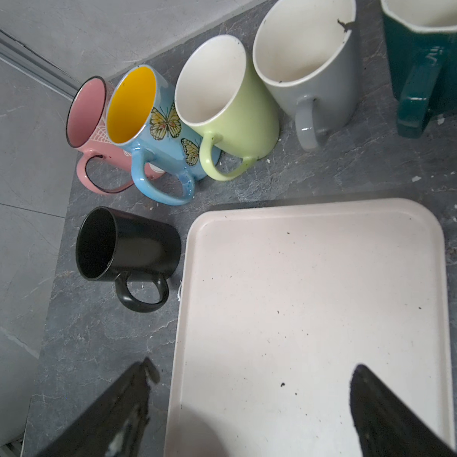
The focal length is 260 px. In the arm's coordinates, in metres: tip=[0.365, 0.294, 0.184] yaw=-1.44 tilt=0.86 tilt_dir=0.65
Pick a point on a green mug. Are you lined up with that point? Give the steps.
Green mug: at (223, 78)
Spot straight below the gripper: (338, 329)
Offset right in the picture ≈ -0.078 m
Offset up in the picture ≈ 0.231 m
Picture right, in the arm's axes = (cos(yaw), sin(yaw)) = (cos(-1.44), sin(-1.44)) = (0.130, -0.991)
Picture up, in the arm's axes = (-sin(yaw), cos(yaw)) = (0.991, 0.130)
Move = offset right × picture right + offset up × picture up = -0.078 × (0.130, -0.991) + 0.231 × (0.991, 0.130) = (0.219, 0.107) m
Target = tip + move = (0.365, 0.294) + (0.219, 0.107) = (0.584, 0.401) m
Length of the move = √(0.219² + 0.107²) = 0.244 m
Lined up (within 0.02 m)? 0.244 ≥ 0.02, so no
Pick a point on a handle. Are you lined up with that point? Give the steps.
Handle: at (414, 118)
Spot straight below the gripper: (338, 329)
Offset right in the picture ≈ 0.074 m
Offset up in the picture ≈ 0.126 m
Picture right, in the arm's axes = (cos(yaw), sin(yaw)) = (cos(-1.44), sin(-1.44)) = (0.130, -0.991)
Picture up, in the arm's axes = (-sin(yaw), cos(yaw)) = (0.991, 0.130)
Move = offset right × picture right + offset up × picture up = 0.074 × (0.130, -0.991) + 0.126 × (0.991, 0.130) = (0.134, -0.057) m
Target = tip + move = (0.365, 0.294) + (0.134, -0.057) = (0.499, 0.237) m
Length of the move = √(0.134² + (-0.057)²) = 0.146 m
Lined up (within 0.02 m)? 0.146 ≥ 0.02, so no
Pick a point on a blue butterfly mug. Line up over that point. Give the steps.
Blue butterfly mug: at (144, 127)
Spot straight below the gripper: (338, 329)
Offset right in the picture ≈ -0.145 m
Offset up in the picture ≈ 0.178 m
Picture right, in the arm's axes = (cos(yaw), sin(yaw)) = (cos(-1.44), sin(-1.44)) = (0.130, -0.991)
Picture up, in the arm's axes = (-sin(yaw), cos(yaw)) = (0.991, 0.130)
Move = offset right × picture right + offset up × picture up = -0.145 × (0.130, -0.991) + 0.178 × (0.991, 0.130) = (0.158, 0.167) m
Target = tip + move = (0.365, 0.294) + (0.158, 0.167) = (0.523, 0.461) m
Length of the move = √(0.158² + 0.167²) = 0.230 m
Already lined up (within 0.02 m)? 0.230 ≥ 0.02, so no
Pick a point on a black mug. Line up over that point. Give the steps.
Black mug: at (127, 246)
Spot straight below the gripper: (338, 329)
Offset right in the picture ≈ -0.200 m
Offset up in the picture ≈ 0.079 m
Picture right, in the arm's axes = (cos(yaw), sin(yaw)) = (cos(-1.44), sin(-1.44)) = (0.130, -0.991)
Picture up, in the arm's axes = (-sin(yaw), cos(yaw)) = (0.991, 0.130)
Move = offset right × picture right + offset up × picture up = -0.200 × (0.130, -0.991) + 0.079 × (0.991, 0.130) = (0.052, 0.208) m
Target = tip + move = (0.365, 0.294) + (0.052, 0.208) = (0.417, 0.502) m
Length of the move = √(0.052² + 0.208²) = 0.214 m
Already lined up (within 0.02 m)? 0.214 ≥ 0.02, so no
